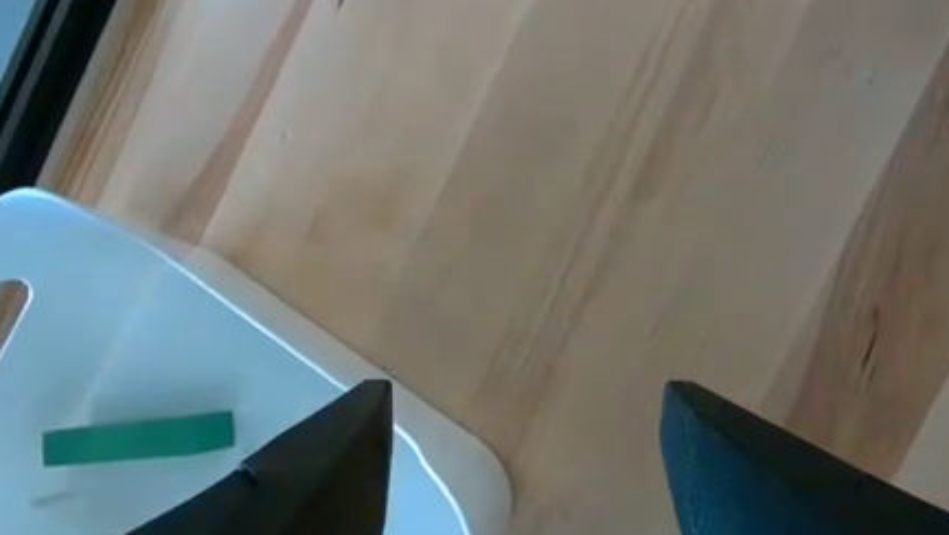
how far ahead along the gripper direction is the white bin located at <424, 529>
11.8 cm
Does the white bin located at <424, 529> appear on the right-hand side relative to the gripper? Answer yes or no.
No
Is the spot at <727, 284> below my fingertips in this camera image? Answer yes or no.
No
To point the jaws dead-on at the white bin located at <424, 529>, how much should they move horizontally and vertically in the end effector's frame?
2.9 cm to the left and 11.4 cm down
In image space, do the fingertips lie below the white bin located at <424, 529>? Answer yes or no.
No
